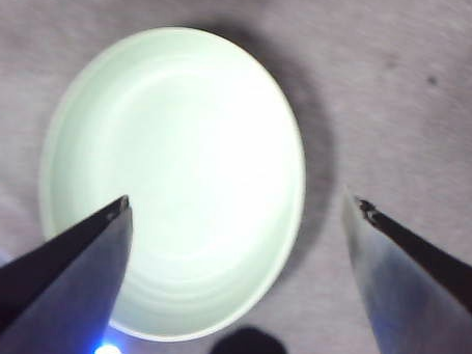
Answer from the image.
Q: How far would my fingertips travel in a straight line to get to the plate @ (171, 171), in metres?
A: roughly 0.19 m
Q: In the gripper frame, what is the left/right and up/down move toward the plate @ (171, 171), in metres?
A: left 0.05 m / down 0.08 m
